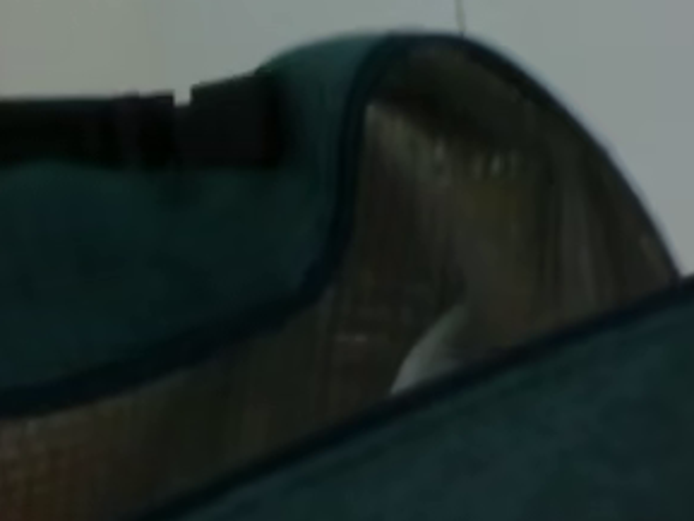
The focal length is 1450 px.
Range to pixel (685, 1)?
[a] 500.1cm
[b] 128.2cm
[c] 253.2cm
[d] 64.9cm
[d] 64.9cm
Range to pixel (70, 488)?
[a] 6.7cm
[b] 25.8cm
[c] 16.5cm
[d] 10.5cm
[b] 25.8cm
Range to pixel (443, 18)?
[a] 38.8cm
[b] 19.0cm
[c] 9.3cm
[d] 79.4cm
[d] 79.4cm
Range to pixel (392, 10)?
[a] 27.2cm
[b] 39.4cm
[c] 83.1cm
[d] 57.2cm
[c] 83.1cm
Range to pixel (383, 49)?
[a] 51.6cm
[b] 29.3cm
[b] 29.3cm
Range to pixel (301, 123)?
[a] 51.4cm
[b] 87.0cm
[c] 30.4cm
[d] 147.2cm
[c] 30.4cm
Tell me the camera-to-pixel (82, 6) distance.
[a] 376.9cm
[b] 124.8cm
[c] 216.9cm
[b] 124.8cm
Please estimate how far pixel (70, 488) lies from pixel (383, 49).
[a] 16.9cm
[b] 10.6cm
[b] 10.6cm
